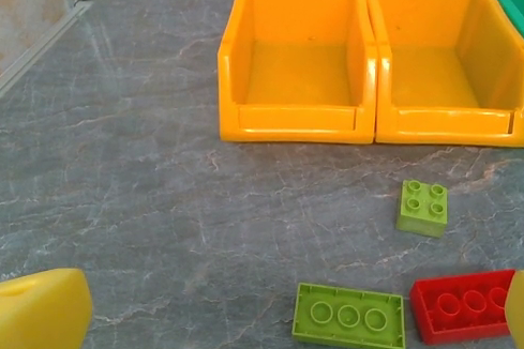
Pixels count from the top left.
width check, the small lime green brick near (422, 213) vs 7 cm: is it wider
a) Yes
b) No
b
